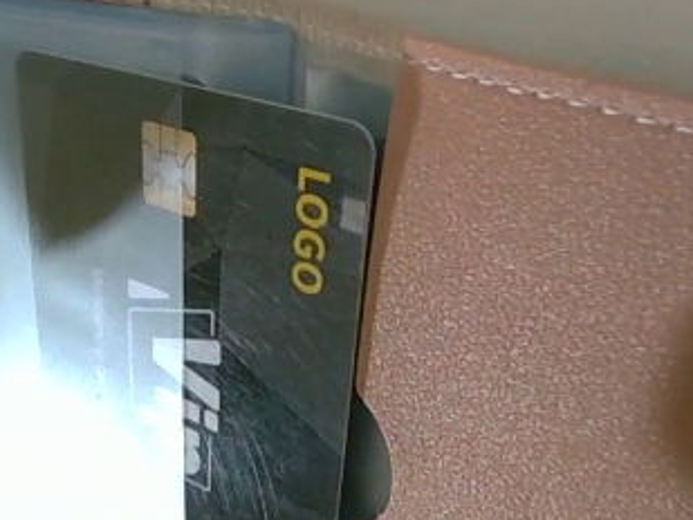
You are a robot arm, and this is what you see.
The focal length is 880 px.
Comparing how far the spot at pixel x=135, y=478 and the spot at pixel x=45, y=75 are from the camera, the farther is the spot at pixel x=135, y=478.
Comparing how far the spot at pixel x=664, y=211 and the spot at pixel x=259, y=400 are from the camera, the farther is the spot at pixel x=259, y=400.
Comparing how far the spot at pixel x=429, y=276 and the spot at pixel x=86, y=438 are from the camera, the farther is the spot at pixel x=86, y=438.
